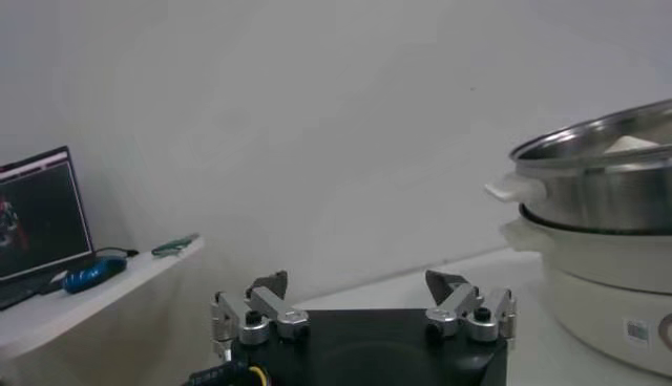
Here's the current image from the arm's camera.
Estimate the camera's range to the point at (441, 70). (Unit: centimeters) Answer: 65.4
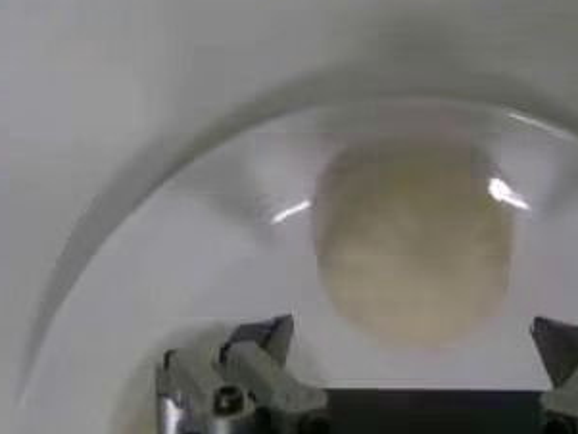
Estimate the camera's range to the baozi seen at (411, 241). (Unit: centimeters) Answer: 26.8
